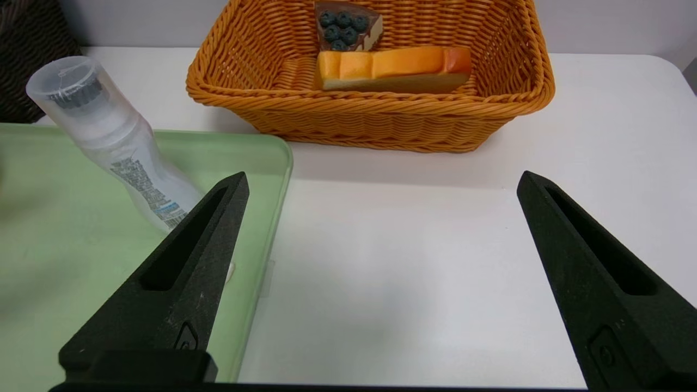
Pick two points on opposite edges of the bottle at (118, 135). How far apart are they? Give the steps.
Real size ≈ 4.1 cm
Edges: (92, 161), (141, 115)
Apparent size = √((141 - 92)² + (161 - 115)²) = 67 px
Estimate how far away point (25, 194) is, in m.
0.346
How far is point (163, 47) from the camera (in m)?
0.479
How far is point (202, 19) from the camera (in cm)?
43.9
